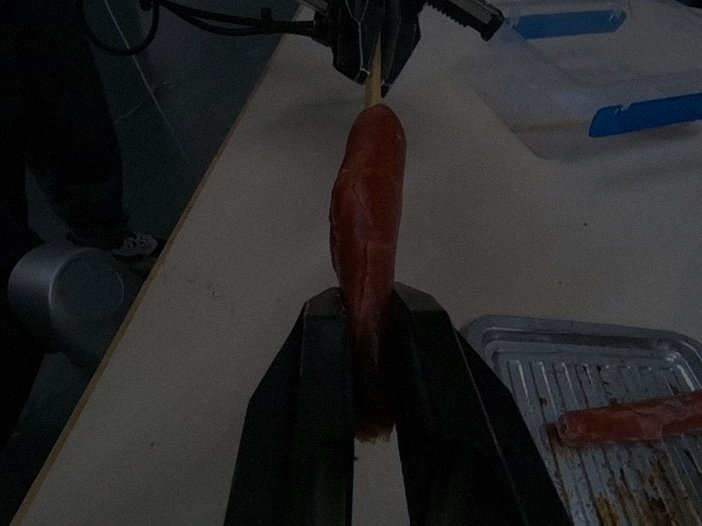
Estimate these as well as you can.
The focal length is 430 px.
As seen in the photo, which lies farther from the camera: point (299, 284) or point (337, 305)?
Point (299, 284)
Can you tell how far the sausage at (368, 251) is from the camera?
About 86mm
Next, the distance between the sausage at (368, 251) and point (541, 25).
About 423mm
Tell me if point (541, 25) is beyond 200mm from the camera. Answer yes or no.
Yes
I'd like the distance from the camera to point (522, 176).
About 328mm
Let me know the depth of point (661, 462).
About 200mm
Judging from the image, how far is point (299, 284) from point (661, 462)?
About 197mm
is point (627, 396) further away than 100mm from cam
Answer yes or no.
Yes
